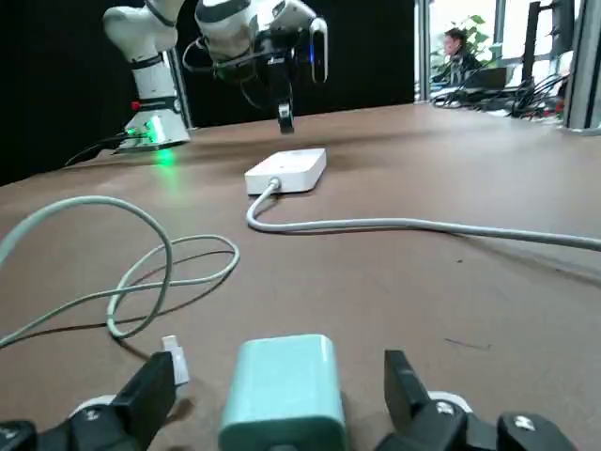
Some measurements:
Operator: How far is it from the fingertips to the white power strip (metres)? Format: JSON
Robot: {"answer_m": 0.334}
